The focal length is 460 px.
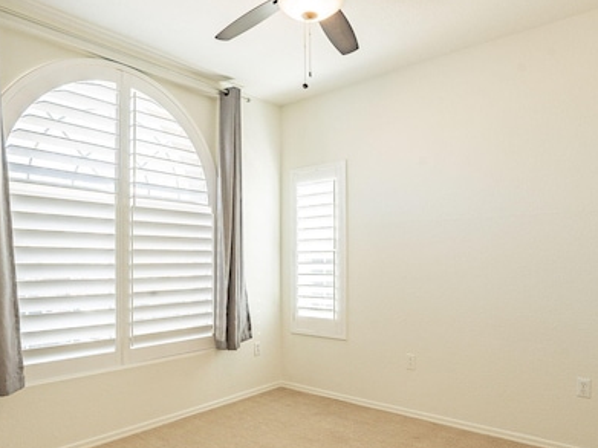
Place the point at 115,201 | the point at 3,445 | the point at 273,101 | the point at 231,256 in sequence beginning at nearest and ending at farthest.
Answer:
the point at 3,445, the point at 115,201, the point at 231,256, the point at 273,101

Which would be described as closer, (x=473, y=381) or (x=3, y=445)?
(x=3, y=445)

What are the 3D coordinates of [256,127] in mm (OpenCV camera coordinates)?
(-423, -923, 4513)

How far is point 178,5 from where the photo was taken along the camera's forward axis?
2.97m

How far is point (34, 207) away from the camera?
284cm

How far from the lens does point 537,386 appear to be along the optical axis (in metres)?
3.10

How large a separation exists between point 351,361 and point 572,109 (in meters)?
2.56

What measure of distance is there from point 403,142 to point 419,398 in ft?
6.88

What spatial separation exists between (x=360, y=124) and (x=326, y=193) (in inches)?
26.7

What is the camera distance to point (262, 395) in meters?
4.20

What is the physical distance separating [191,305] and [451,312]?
2.08 metres

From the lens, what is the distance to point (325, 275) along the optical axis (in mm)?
4246

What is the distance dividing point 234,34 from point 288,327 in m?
2.85

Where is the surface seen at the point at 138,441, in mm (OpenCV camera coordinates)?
(-1147, 1551, 3106)

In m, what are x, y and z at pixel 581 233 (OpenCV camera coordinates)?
(1.83, 0.07, 3.03)

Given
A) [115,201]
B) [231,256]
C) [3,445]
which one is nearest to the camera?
[3,445]

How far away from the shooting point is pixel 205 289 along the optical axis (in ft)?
12.7

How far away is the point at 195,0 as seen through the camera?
9.57ft

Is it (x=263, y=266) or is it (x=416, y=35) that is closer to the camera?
(x=416, y=35)

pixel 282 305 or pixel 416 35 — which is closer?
pixel 416 35

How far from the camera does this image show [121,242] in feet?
10.8

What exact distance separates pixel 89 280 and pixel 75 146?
3.01ft

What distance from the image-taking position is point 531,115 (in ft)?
10.8
